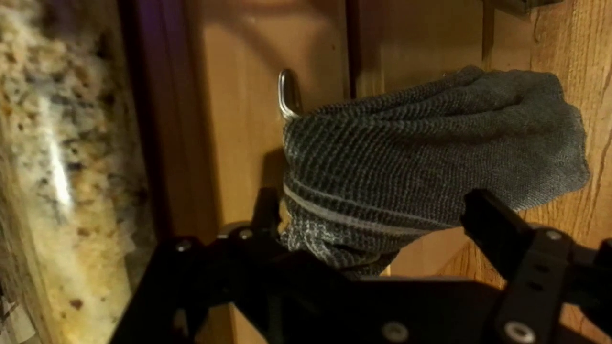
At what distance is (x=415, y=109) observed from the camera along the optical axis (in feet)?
0.685

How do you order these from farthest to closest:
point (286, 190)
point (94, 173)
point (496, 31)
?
1. point (496, 31)
2. point (286, 190)
3. point (94, 173)

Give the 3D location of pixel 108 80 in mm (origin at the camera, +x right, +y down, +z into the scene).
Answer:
(-59, -28, 105)

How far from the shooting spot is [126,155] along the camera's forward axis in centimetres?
11.1

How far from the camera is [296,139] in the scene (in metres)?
0.175

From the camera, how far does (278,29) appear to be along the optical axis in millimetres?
183

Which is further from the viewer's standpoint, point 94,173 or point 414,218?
point 414,218

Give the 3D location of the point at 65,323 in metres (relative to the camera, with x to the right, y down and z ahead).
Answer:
(-0.077, 0.048, 0.111)

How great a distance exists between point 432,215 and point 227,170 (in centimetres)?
12.6

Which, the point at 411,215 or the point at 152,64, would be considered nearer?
the point at 152,64

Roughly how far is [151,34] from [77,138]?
5.9 cm

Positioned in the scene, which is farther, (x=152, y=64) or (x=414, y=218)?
(x=414, y=218)

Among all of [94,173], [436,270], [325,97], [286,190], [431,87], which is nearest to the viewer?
[94,173]

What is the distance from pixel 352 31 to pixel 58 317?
0.219 m

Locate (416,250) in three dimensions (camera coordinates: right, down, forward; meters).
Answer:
(0.105, 0.076, 0.341)

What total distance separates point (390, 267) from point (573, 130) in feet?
0.908

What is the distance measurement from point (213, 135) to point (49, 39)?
0.241 feet

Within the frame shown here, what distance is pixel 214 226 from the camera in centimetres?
16.4

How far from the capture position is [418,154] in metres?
0.206

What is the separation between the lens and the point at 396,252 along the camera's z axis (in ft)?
0.741

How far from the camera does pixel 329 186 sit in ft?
0.577

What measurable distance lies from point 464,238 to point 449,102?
0.975ft

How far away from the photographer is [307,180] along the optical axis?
0.176 m
